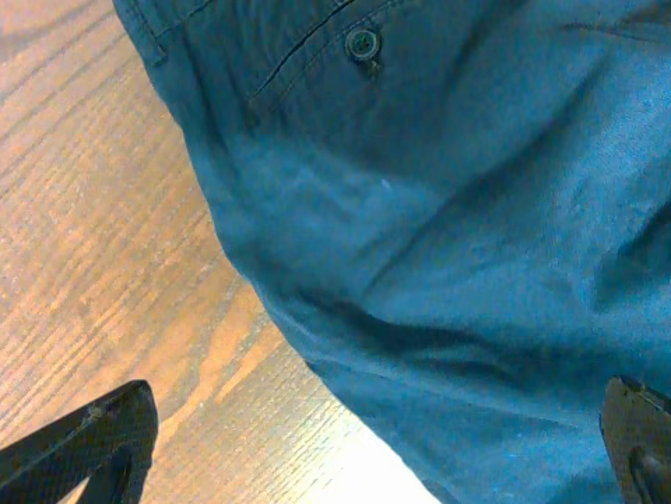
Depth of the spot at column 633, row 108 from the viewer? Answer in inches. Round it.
6 inches.

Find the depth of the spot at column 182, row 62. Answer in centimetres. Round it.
25 centimetres.

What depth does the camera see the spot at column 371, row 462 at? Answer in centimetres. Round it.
27 centimetres.

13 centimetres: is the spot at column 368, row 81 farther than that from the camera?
Yes.

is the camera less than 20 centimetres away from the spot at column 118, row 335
No.

